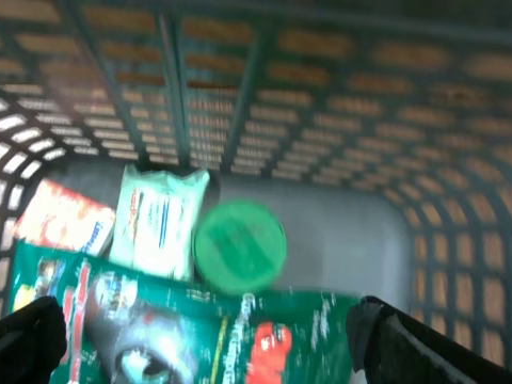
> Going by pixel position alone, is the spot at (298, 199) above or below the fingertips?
above
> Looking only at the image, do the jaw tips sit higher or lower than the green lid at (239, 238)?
lower
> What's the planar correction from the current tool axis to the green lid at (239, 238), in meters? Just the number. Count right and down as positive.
[0.020, 0.061]
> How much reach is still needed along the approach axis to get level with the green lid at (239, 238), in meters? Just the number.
0.130
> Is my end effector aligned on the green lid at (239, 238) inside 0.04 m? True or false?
false
